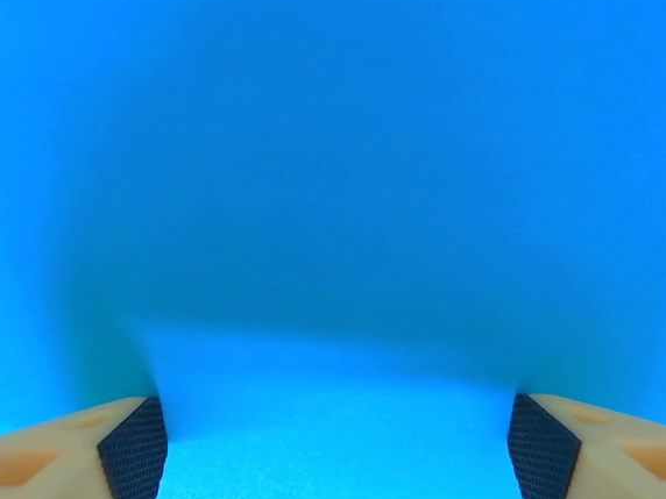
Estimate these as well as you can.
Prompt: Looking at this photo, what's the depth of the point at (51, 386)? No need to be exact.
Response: I'd estimate 9 centimetres.

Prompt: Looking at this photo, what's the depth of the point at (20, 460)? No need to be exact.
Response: I'd estimate 7 centimetres.

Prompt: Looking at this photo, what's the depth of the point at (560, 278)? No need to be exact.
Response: I'd estimate 8 centimetres.

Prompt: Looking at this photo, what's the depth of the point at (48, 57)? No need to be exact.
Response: I'd estimate 6 centimetres.

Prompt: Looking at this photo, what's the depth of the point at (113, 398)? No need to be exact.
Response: I'd estimate 9 centimetres.

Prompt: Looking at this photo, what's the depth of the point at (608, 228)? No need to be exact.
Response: I'd estimate 7 centimetres.

